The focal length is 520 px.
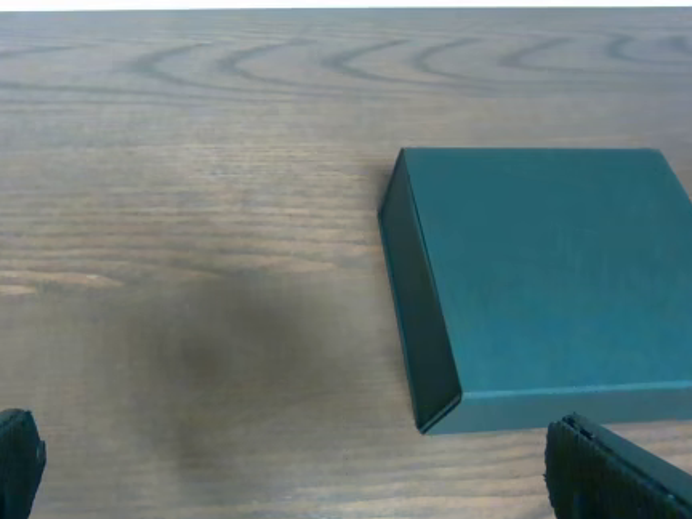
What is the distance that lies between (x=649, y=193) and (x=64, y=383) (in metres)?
0.417

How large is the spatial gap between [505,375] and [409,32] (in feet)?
1.411

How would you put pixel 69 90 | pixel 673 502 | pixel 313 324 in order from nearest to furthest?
pixel 673 502 → pixel 313 324 → pixel 69 90

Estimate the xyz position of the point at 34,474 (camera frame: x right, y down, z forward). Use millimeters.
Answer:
(-57, 40, 90)

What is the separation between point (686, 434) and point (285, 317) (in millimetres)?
287

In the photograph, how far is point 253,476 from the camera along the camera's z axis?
314 millimetres

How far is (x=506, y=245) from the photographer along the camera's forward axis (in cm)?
33.5

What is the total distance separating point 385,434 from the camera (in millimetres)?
342

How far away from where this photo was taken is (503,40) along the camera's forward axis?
0.598 meters

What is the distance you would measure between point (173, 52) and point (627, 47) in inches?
20.04

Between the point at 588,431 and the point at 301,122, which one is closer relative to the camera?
the point at 588,431

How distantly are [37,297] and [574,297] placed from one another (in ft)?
1.168

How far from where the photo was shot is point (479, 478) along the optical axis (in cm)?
33.8

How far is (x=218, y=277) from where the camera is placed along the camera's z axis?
1.257 ft

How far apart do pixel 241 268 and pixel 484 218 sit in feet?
0.582

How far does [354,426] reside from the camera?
34.1cm

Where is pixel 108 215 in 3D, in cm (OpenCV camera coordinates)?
(-18.9, -3.5, 39.7)

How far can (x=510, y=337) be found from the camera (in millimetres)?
300

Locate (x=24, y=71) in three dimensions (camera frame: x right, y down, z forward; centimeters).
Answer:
(-30.8, -18.1, 46.7)

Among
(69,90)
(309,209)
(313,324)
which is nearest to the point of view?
(313,324)

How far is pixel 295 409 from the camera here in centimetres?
34.1

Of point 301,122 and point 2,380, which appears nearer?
point 2,380

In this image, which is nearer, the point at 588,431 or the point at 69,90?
the point at 588,431
